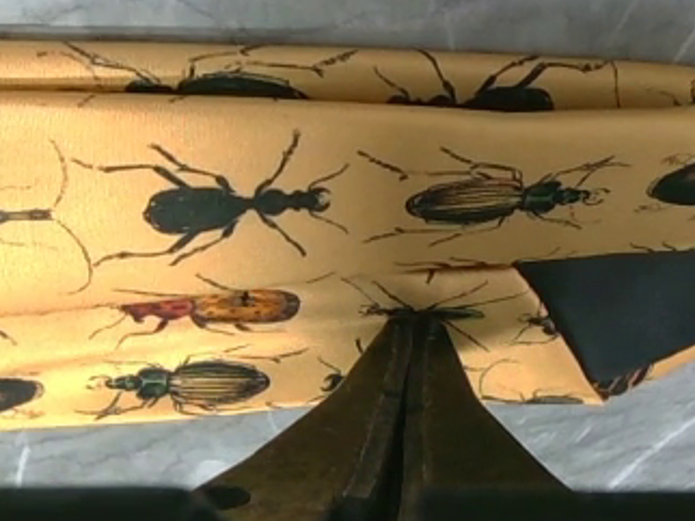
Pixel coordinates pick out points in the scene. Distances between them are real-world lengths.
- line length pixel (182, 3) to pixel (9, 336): 0.056 m
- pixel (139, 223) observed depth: 0.112 m
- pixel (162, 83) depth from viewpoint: 0.103 m
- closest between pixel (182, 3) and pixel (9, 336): pixel (182, 3)
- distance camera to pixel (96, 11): 0.098 m
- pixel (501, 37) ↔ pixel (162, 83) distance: 0.043 m
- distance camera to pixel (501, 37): 0.108 m
